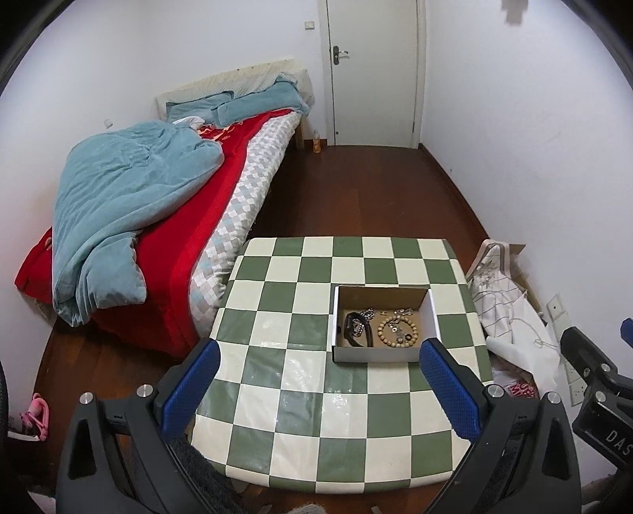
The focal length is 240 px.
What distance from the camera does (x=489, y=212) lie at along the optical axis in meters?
1.098

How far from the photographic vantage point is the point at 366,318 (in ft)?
1.529

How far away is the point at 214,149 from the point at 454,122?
1597 millimetres

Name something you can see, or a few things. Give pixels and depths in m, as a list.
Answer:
- cardboard box (382, 356): 0.382 m
- white door (374, 71): 1.600 m
- checkered table (277, 395): 0.377 m

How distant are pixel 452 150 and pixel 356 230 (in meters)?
1.039

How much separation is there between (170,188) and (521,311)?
134.8 cm

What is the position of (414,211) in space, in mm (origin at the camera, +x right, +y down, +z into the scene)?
(611, -359, 1430)

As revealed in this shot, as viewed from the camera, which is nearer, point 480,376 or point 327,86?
point 480,376

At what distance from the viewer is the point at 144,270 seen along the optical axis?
51.7cm

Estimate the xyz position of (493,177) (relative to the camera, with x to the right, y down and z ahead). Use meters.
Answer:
(0.959, -0.495, 1.006)

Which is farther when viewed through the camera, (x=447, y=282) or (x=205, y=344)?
(x=447, y=282)

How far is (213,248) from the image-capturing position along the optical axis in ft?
2.003

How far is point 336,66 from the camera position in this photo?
1.592m

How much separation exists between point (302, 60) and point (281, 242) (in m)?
1.992

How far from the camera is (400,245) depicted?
1.971ft

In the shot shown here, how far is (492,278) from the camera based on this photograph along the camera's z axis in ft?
2.597

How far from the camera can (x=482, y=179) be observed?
113.4 centimetres

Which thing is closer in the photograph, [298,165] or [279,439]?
[279,439]
